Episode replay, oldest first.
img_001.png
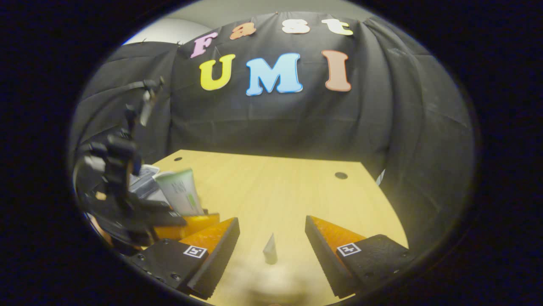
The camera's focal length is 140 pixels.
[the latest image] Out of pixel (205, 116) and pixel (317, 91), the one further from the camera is pixel (205, 116).
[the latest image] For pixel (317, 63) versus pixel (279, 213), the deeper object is pixel (317, 63).
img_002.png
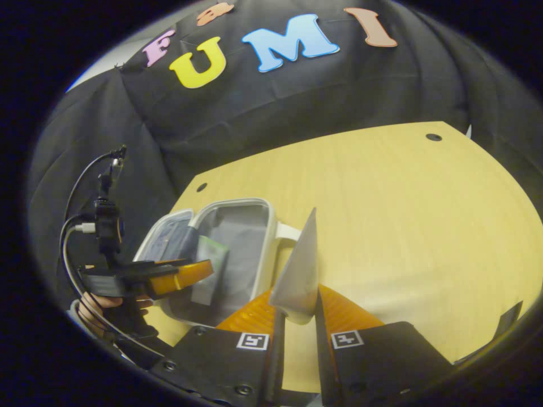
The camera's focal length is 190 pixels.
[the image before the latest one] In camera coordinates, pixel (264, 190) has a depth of 42 cm.
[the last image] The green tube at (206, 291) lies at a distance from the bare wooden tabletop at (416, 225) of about 40 cm.
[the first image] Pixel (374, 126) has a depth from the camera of 55 cm.
